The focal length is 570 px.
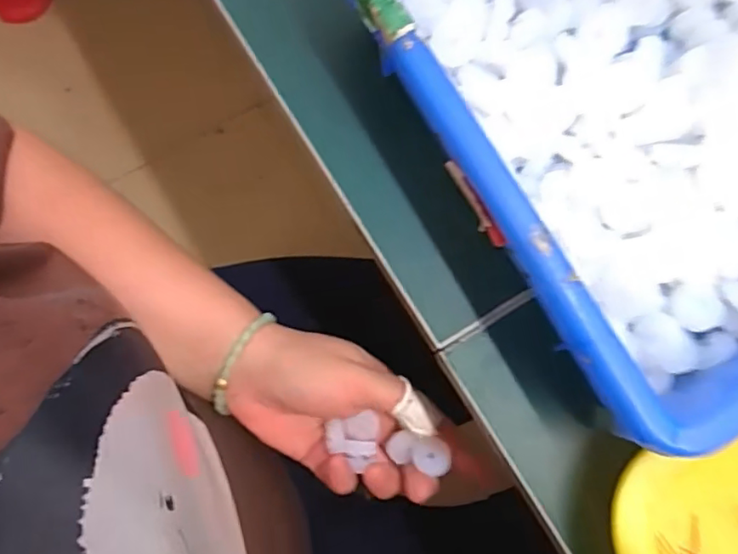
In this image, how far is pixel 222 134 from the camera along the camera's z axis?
1057 mm

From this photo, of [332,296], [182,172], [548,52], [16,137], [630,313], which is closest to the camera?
[630,313]

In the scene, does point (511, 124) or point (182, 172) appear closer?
point (511, 124)

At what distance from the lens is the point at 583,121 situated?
249mm

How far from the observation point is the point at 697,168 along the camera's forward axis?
9.55 inches

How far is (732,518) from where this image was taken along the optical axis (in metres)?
0.235

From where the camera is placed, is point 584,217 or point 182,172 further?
point 182,172

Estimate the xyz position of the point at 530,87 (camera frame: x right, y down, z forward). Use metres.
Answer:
(0.070, -0.083, 0.249)

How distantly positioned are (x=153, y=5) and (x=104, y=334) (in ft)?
3.369

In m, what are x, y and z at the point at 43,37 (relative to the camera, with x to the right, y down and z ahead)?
(-0.632, -0.465, 1.108)

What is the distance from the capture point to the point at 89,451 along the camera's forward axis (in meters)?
0.214

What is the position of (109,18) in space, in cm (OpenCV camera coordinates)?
(-49.7, -49.5, 109.0)

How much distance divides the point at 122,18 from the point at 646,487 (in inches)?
46.70

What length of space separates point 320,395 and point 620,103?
20.5cm

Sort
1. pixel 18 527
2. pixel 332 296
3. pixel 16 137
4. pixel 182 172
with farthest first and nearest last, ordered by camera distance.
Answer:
pixel 182 172, pixel 332 296, pixel 16 137, pixel 18 527

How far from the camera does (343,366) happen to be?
310 millimetres

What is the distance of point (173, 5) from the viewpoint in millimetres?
1063

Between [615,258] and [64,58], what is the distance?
1.197m

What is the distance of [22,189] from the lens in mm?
312

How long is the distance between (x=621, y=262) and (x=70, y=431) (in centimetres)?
22.1

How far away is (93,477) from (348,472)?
0.462ft

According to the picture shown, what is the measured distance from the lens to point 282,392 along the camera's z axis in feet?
1.023
